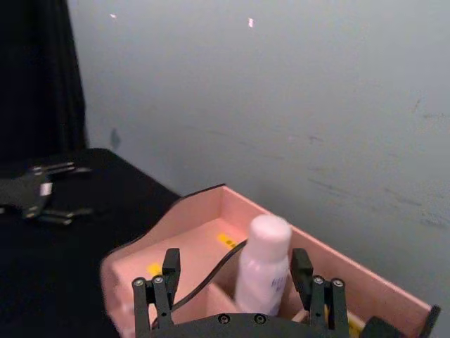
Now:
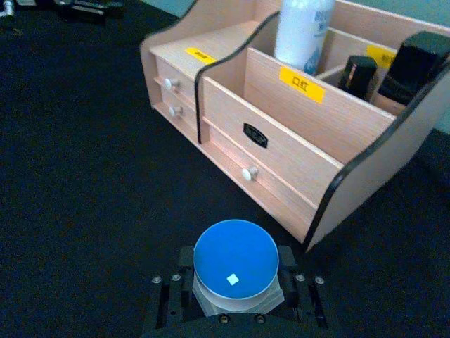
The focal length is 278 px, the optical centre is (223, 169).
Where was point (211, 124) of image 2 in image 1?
out of view
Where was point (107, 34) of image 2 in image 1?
[81, 200]
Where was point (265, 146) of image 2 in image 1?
out of view
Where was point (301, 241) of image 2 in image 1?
out of view
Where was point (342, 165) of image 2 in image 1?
out of view
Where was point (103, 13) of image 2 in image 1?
[70, 221]
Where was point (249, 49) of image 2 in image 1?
[210, 287]
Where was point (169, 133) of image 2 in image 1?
out of view
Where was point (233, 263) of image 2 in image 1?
out of view
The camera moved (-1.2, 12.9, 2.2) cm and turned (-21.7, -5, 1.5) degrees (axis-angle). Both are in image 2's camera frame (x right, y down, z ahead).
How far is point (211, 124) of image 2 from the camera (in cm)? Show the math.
In image 1: out of view, so can't triangulate
Depth ≈ 29.0 cm
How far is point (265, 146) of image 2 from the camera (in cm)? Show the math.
In image 1: out of view, so can't triangulate
Depth ≈ 23.4 cm
